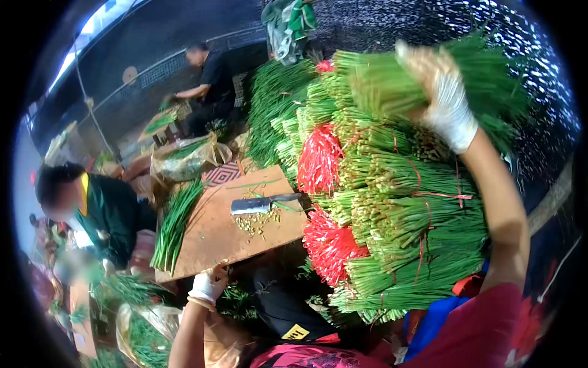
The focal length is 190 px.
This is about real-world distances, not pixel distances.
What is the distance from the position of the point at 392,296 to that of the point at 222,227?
619 mm

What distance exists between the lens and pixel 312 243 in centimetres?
51.7

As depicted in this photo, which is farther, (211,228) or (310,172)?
(211,228)

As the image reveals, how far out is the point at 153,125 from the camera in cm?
145.3

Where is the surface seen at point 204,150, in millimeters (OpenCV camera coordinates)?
(-740, -262, 1305)

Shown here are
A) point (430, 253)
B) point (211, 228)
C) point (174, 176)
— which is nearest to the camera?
point (430, 253)

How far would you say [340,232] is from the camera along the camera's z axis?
0.521m

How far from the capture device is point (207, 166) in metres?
1.343

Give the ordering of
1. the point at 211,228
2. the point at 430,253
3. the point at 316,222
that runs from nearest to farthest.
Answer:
the point at 430,253 < the point at 316,222 < the point at 211,228

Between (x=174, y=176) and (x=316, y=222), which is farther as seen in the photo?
(x=174, y=176)

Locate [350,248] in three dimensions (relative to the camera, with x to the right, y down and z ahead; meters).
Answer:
(0.132, 0.171, 0.472)

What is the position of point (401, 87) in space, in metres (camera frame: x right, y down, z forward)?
(0.132, -0.127, 0.196)

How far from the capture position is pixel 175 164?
127.1 cm

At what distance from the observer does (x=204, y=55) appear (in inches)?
47.91

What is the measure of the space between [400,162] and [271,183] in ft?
1.877

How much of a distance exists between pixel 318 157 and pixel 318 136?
6.4 cm

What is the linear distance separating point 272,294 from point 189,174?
1.272 meters

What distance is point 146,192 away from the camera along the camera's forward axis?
48.43 inches

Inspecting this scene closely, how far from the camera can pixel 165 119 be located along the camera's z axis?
1.529 meters

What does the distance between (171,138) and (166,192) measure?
70.0cm

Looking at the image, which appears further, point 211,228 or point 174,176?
point 174,176

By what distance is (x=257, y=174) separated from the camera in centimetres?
86.2

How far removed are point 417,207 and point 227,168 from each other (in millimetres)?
1011
